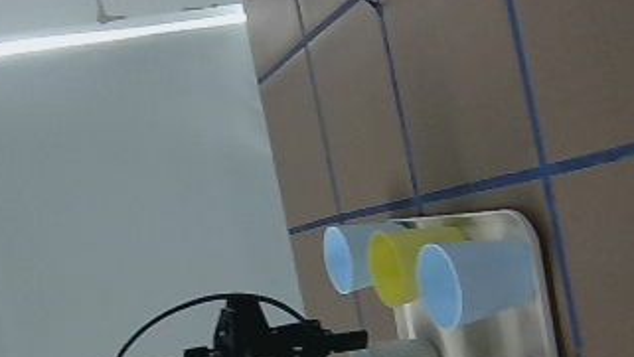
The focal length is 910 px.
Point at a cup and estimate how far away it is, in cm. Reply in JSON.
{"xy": [471, 279], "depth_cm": 76.9}
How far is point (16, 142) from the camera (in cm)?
157.8
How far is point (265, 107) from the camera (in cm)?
144.6
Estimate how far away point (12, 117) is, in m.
1.576
